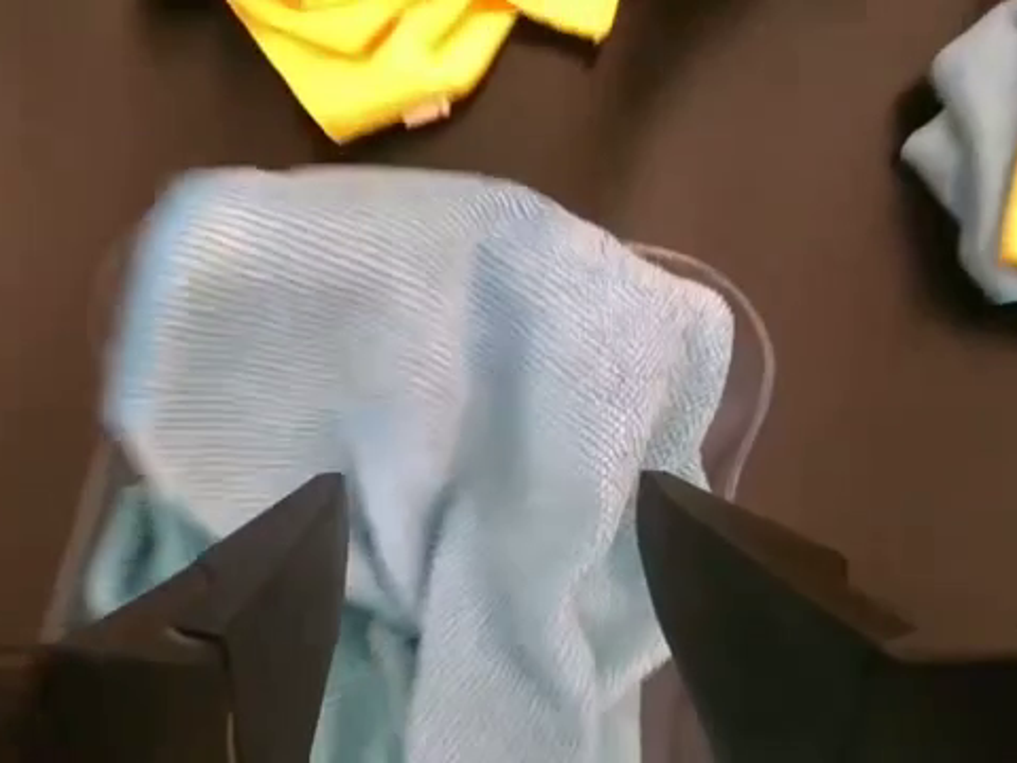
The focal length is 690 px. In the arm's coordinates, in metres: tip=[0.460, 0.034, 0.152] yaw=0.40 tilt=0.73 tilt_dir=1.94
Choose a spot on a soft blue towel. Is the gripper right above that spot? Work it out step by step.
Soft blue towel: at (395, 329)
Going straight down, the gripper lands at: (469, 548)
Offset right in the image ≈ -0.017 m
Offset up in the image ≈ 0.045 m
Image right, in the arm's axes = (cos(yaw), sin(yaw)) = (cos(0.40), sin(0.40)) = (0.921, 0.389)
Image up, in the arm's axes = (-sin(yaw), cos(yaw)) = (-0.389, 0.921)
Move = offset right × image right + offset up × image up = -0.017 × (0.921, 0.389) + 0.045 × (-0.389, 0.921) = (-0.033, 0.035) m
New position = tip + move = (0.460, 0.034) + (-0.033, 0.035) = (0.427, 0.069) m
Distance to move = √((-0.033)² + 0.035²) = 0.048 m
Lined up (within 0.02 m)? 0.048 ≥ 0.02, so no
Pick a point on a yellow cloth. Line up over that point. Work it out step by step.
Yellow cloth: at (376, 60)
Going straight down, the gripper lands at: (469, 548)
Offset right in the image ≈ -0.030 m
Offset up in the image ≈ 0.221 m
Image right, in the arm's axes = (cos(yaw), sin(yaw)) = (cos(0.40), sin(0.40)) = (0.921, 0.389)
Image up, in the arm's axes = (-sin(yaw), cos(yaw)) = (-0.389, 0.921)
Move = offset right × image right + offset up × image up = -0.030 × (0.921, 0.389) + 0.221 × (-0.389, 0.921) = (-0.114, 0.192) m
New position = tip + move = (0.460, 0.034) + (-0.114, 0.192) = (0.346, 0.226) m
Distance to move = √((-0.114)² + 0.192²) = 0.223 m
Already lined up (within 0.02 m)? 0.223 ≥ 0.02, so no
